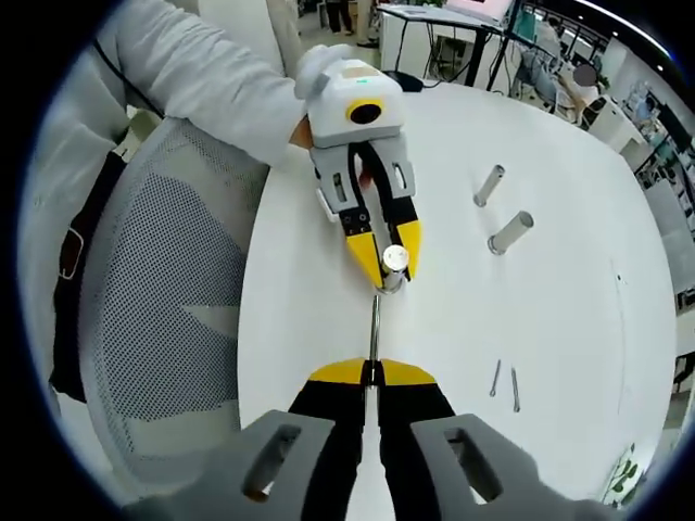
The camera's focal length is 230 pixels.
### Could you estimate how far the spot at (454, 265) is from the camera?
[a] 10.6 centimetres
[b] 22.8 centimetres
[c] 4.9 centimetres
b

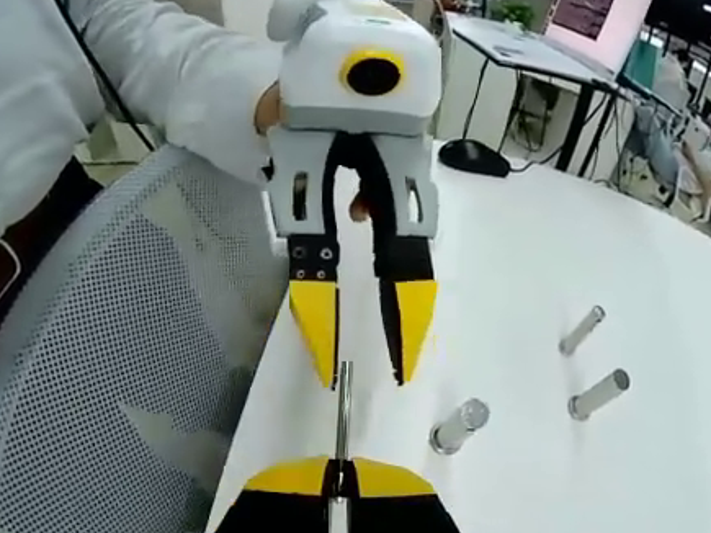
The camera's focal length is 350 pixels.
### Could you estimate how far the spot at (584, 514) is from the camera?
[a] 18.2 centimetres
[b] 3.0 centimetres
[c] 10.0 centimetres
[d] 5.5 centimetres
a

